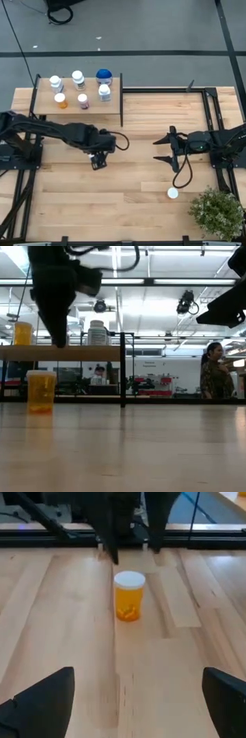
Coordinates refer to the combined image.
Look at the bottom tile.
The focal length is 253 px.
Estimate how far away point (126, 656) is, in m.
0.34
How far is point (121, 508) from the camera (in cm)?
56.8
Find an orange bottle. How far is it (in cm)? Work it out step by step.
Location: (129, 596)
Opposite edges: (129, 570), (129, 621)
Span in the image = 621 - 570 = 51 px
Physical span ≈ 7.7 cm
Depth = focal length × physical span / span in the image = 253 × 7.7 / 51 = 38.2 cm
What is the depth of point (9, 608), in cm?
41.9
